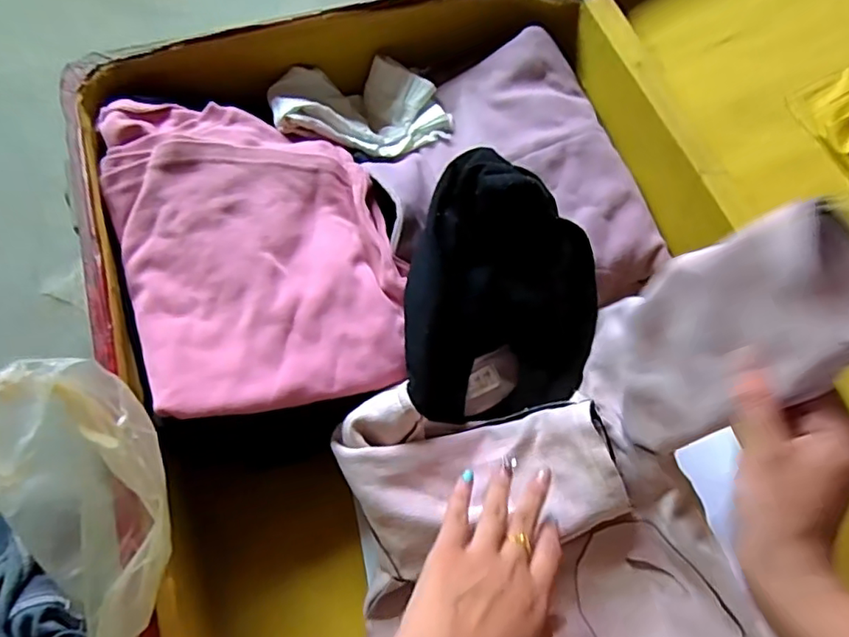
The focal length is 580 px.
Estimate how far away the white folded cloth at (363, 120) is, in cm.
58.7
